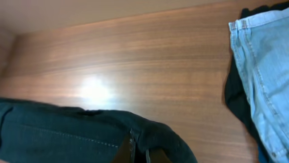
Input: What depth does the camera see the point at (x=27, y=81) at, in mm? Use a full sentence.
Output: The point at (x=27, y=81) appears at a camera distance of 726 mm.
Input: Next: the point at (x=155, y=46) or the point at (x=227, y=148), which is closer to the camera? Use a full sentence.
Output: Comparing how far the point at (x=155, y=46) and the point at (x=227, y=148) are from the camera, the nearer is the point at (x=227, y=148).
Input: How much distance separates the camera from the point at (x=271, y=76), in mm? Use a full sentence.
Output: In this image, the depth of the point at (x=271, y=76) is roughly 396 mm.
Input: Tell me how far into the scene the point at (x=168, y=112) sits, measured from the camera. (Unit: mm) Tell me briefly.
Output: The scene depth at the point at (x=168, y=112) is 490 mm.
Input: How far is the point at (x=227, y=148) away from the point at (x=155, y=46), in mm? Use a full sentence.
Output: The actual distance between the point at (x=227, y=148) and the point at (x=155, y=46) is close to 417 mm.
